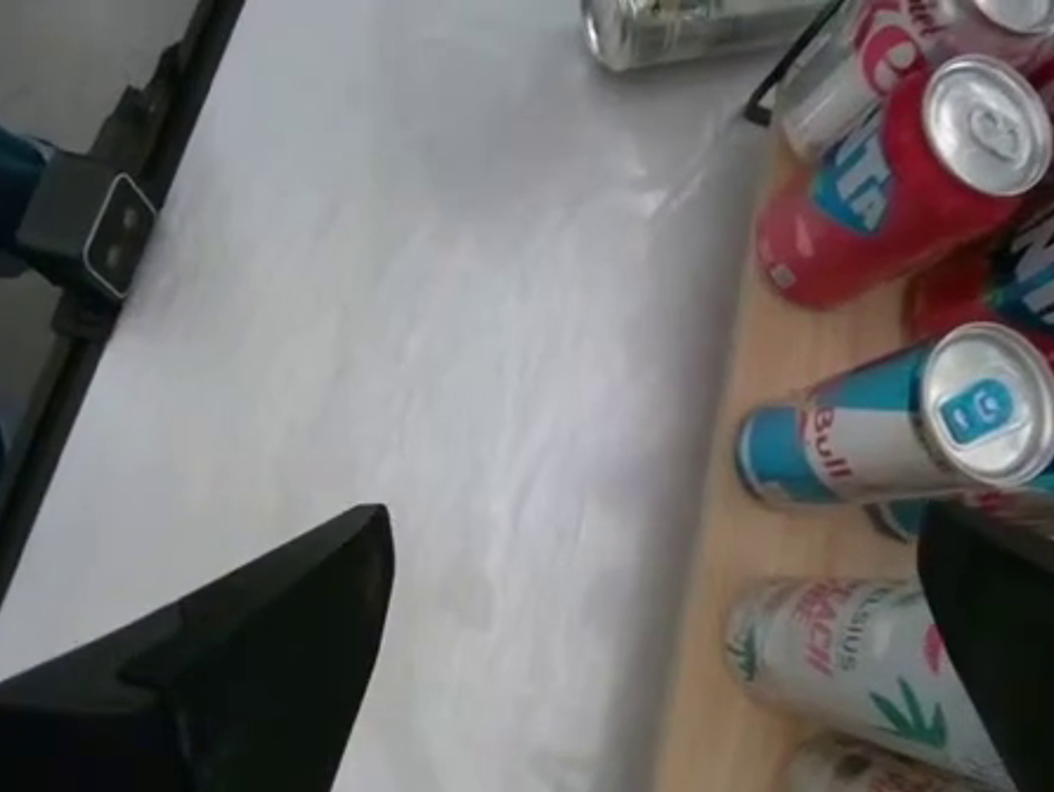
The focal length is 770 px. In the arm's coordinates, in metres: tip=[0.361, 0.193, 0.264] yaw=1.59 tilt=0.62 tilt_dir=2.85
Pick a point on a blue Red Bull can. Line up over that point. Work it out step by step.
Blue Red Bull can: pixel (927, 424)
Spot straight below the gripper: (487, 592)
Gap right in the picture ≈ 0.116 m
Gap up in the picture ≈ 0.047 m
Picture right, in the arm's axes = (cos(yaw), sin(yaw)) = (cos(1.59), sin(1.59)) = (-0.019, 1.000)
Picture up, in the arm's axes = (-sin(yaw), cos(yaw)) = (-1.000, -0.019)
Move = gap right * picture right + gap up * picture up = 0.116 * (-0.019, 1.000) + 0.047 * (-1.000, -0.019) = (-0.049, 0.115) m
New position = tip + move = (0.361, 0.193) + (-0.049, 0.115) = (0.312, 0.308) m
Length of the move = sqrt((-0.049)^2 + 0.115^2) = 0.125 m
Lined up already (within 0.02 m)? 0.125 >= 0.02, so no
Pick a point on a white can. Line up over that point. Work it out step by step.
White can: pixel (833, 639)
Spot straight below the gripper: (487, 592)
Gap right in the picture ≈ 0.109 m
Gap up in the picture ≈ -0.018 m
Picture right, in the arm's axes = (cos(yaw), sin(yaw)) = (cos(1.59), sin(1.59)) = (-0.019, 1.000)
Picture up, in the arm's axes = (-sin(yaw), cos(yaw)) = (-1.000, -0.019)
Move = gap right * picture right + gap up * picture up = 0.109 * (-0.019, 1.000) + (-0.018) * (-1.000, -0.019) = (0.016, 0.109) m
New position = tip + move = (0.361, 0.193) + (0.016, 0.109) = (0.377, 0.302) m
Length of the move = sqrt(0.016^2 + 0.109^2) = 0.110 m
Lined up already (within 0.02 m)? 0.110 >= 0.02, so no
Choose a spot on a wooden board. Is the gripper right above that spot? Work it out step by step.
Wooden board: pixel (726, 741)
Spot straight below the gripper: (487, 592)
Gap right in the picture ≈ 0.102 m
Gap up in the picture ≈ -0.064 m
Picture right, in the arm's axes = (cos(yaw), sin(yaw)) = (cos(1.59), sin(1.59)) = (-0.019, 1.000)
Picture up, in the arm's axes = (-sin(yaw), cos(yaw)) = (-1.000, -0.019)
Move = gap right * picture right + gap up * picture up = 0.102 * (-0.019, 1.000) + (-0.064) * (-1.000, -0.019) = (0.062, 0.103) m
New position = tip + move = (0.361, 0.193) + (0.062, 0.103) = (0.423, 0.296) m
Length of the move = sqrt(0.062^2 + 0.103^2) = 0.120 m
Lined up (within 0.02 m)? 0.120 >= 0.02, so no
